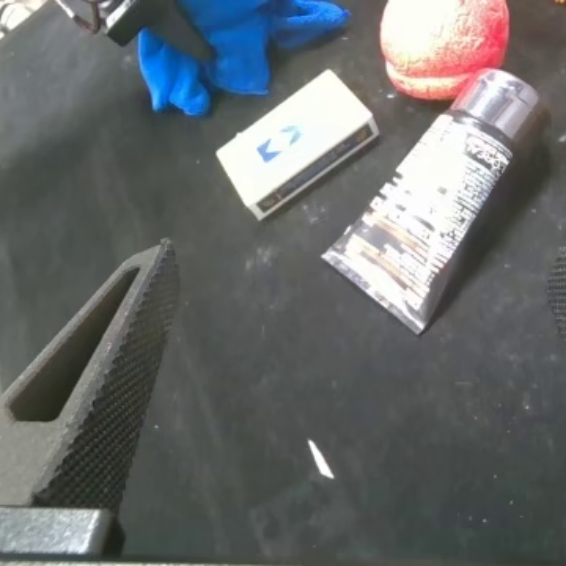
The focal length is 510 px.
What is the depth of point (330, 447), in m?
0.251
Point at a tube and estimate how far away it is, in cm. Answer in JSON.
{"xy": [441, 205], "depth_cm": 25.3}
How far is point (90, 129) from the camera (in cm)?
46.8
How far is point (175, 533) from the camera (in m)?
0.263
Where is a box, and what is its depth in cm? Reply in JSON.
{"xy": [297, 143], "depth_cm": 32.8}
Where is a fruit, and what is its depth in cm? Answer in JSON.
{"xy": [442, 40], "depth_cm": 27.1}
